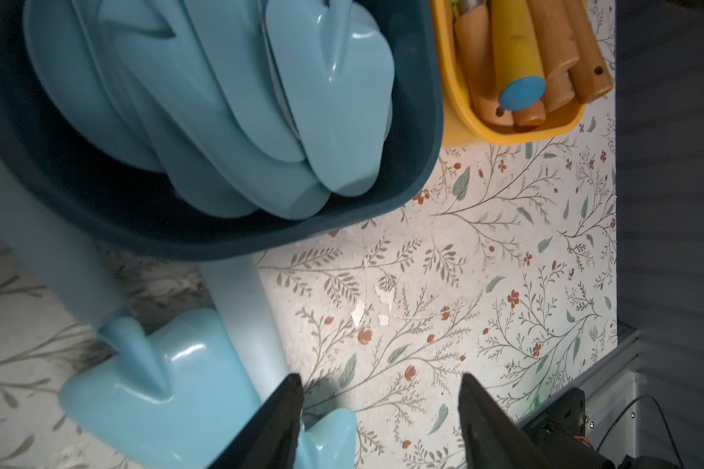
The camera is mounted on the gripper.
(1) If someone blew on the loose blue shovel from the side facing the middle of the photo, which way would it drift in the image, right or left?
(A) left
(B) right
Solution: (A)
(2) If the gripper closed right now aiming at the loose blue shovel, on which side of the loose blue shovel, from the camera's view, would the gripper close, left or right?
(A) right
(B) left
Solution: (A)
